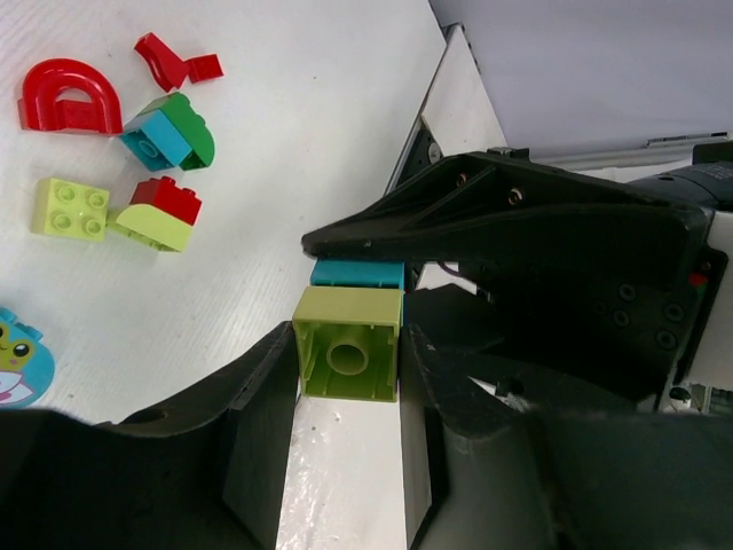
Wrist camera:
Next: the lime brick at (347, 334) or the red wedge at (173, 60), which is closer to the camera? -> The lime brick.
Give the depth of the red arch at (71, 97) relative to the camera. Roughly is fine. -> About 257mm.
Find the depth of the surface at (159, 79). Roughly is fine. -> About 300mm.
which is nearer, the surface at (252, 395) or the surface at (310, 445) -> The surface at (252, 395).
How far away does the surface at (317, 488) sit from the point where this was shot? Roughly is fine. -> About 468mm.
Let me know how far beyond the surface at (294, 270) the surface at (373, 170) sits along the viewing direction. Roughly is fine. -> About 87mm.
How much distance separates the camera from the surface at (591, 111)? Roughly is fine. -> About 707mm.
